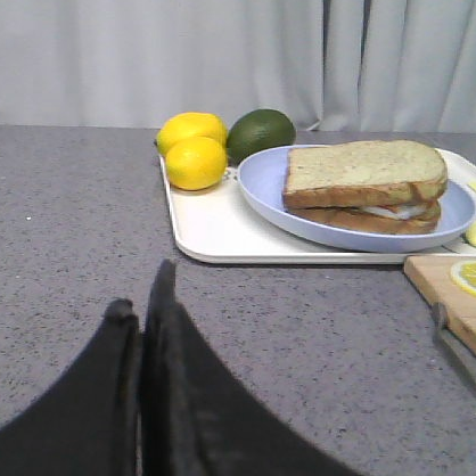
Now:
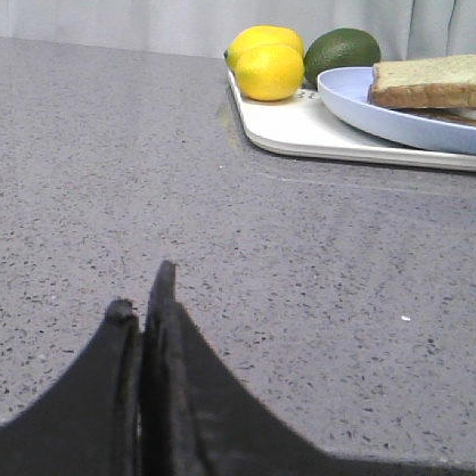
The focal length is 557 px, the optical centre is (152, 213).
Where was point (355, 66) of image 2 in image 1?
[273, 147]
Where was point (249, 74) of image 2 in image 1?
[176, 171]
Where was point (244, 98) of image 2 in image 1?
[174, 189]
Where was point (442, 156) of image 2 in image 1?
[346, 256]
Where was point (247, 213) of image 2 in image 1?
hidden
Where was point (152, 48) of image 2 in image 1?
[88, 122]
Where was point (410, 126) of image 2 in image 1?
[316, 230]
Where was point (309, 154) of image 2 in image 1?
[231, 262]
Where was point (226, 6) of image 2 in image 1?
[154, 80]
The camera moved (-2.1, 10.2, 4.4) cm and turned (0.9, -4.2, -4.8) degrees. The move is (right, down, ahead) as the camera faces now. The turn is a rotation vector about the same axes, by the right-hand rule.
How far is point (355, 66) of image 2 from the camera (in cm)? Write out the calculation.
In image 1: (273, 147)
Lens distortion: small
Without the rotation = (273, 147) rotated by (-0.9, 4.2, 4.8) degrees = (321, 167)
Disparity in y = 167 − 66 = 101 px
Pixels from centre = 167 − 213 = -46 px
Depth = (focal length × move down − pixels from centre × move ahead) / disparity = (557 × 10.2 − (-46) × 4.4) / 101 = (5681.4 − (-202.4)) / 101 = 5883.8 / 101 = 58.3 cm
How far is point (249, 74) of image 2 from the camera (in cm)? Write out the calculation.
In image 1: (176, 171)
Lens distortion: small
Without the rotation = (176, 171) rotated by (-0.9, 4.2, 4.8) degrees = (220, 183)
Disparity in y = 183 − 74 = 109 px
Pixels from centre = 183 − 213 = -30 px
Depth = (focal length × move down − pixels from centre × move ahead) / disparity = (557 × 10.2 − (-30) × 4.4) / 109 = (5681.4 − (-132)) / 109 = 5813.4 / 109 = 53.3 cm
